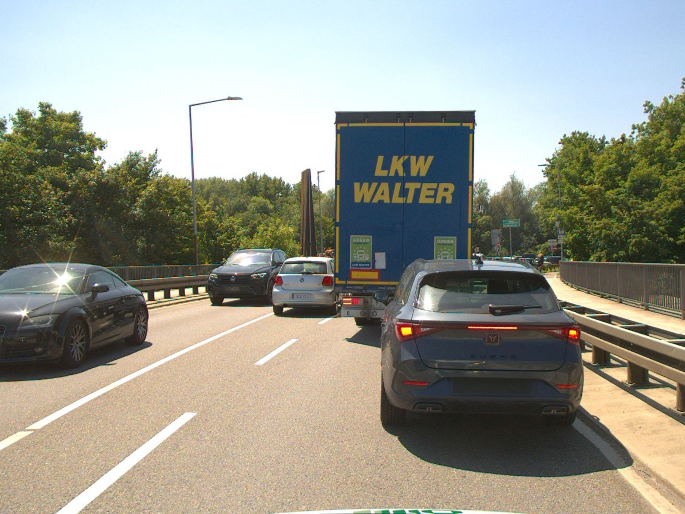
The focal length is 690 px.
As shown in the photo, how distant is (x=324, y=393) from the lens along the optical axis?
7797mm

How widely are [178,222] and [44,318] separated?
1011 inches

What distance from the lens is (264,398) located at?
746 cm

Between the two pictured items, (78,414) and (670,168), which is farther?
(670,168)

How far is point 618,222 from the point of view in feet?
140

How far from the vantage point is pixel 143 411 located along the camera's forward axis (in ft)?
22.2

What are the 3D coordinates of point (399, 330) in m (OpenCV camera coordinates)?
(0.47, 0.57, 5.71)

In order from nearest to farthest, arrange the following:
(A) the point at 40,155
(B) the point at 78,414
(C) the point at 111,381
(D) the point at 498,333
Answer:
1. (D) the point at 498,333
2. (B) the point at 78,414
3. (C) the point at 111,381
4. (A) the point at 40,155

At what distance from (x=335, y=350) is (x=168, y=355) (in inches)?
103

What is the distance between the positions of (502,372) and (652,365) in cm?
184

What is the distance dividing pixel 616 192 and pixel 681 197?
4945 mm

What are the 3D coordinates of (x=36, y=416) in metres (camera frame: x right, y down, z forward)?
(-2.84, 1.42, 6.56)

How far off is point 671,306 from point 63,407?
37.6 feet

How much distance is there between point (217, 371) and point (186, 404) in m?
2.12

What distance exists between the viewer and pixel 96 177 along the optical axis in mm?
31927

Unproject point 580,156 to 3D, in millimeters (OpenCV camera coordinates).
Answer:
(22587, -9060, 64651)

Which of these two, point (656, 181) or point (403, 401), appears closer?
point (403, 401)

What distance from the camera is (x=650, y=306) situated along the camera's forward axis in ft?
50.5

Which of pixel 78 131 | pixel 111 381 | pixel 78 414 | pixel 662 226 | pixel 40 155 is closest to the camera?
pixel 78 414

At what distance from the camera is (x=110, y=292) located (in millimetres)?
10671

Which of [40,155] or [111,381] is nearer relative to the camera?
[111,381]

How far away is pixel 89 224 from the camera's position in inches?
1228

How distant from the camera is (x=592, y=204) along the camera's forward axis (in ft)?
161
